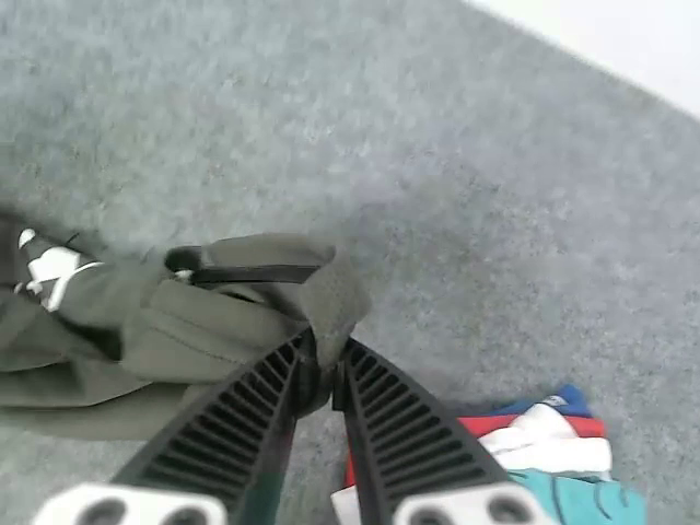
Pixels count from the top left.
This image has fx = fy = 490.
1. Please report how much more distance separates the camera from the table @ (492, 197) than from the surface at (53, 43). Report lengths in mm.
Looks like 76 millimetres.
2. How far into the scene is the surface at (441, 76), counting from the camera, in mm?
It's about 385 millimetres away.
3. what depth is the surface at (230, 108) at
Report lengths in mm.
Looks like 332 millimetres.
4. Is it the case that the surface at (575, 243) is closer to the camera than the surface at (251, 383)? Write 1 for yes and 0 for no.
0
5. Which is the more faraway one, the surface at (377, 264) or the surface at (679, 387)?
I'd go with the surface at (679, 387).
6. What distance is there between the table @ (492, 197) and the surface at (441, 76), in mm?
Roughly 103 millimetres.
